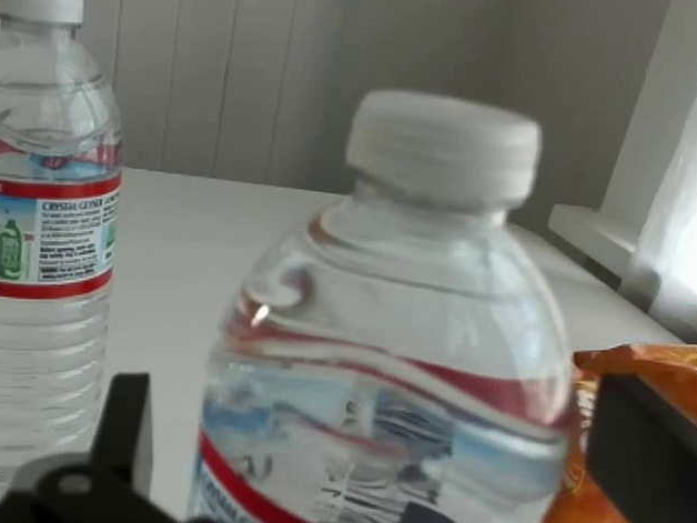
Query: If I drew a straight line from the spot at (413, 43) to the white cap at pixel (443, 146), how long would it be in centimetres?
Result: It comes to 104.5cm.
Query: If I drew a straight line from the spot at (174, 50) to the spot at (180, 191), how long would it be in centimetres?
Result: It comes to 39.3cm.
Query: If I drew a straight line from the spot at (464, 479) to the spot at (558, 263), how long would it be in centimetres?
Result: It comes to 68.5cm.
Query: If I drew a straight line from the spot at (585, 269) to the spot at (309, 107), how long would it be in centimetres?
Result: It comes to 45.4cm.
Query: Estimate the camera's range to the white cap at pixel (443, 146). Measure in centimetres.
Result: The white cap at pixel (443, 146) sits about 11.8cm away.
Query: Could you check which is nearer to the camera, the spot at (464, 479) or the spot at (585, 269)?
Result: the spot at (464, 479)
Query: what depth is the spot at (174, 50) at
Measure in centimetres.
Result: 107.2cm or so.
